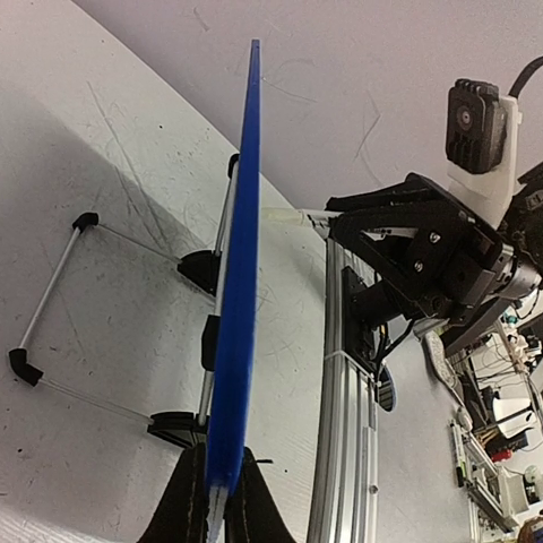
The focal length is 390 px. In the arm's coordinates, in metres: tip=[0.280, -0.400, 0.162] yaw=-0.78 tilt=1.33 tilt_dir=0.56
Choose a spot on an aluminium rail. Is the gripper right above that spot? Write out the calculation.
Aluminium rail: pixel (348, 453)
Spot straight below the gripper: (39, 500)
Error right in the image ≈ 0.322 m
Error up in the image ≈ 0.094 m
Image right, in the arm's axes = (cos(yaw), sin(yaw)) = (cos(-0.78), sin(-0.78)) = (0.711, -0.703)
Image up, in the arm's axes = (-sin(yaw), cos(yaw)) = (0.703, 0.711)
Move = error right × image right + error up × image up = 0.322 × (0.711, -0.703) + 0.094 × (0.703, 0.711) = (0.295, -0.160) m
New position = tip + move = (0.280, -0.400) + (0.295, -0.160) = (0.575, -0.560) m
Length of the move = √(0.295² + (-0.160)²) = 0.336 m
Lined up (within 0.02 m)? 0.336 ≥ 0.02, so no
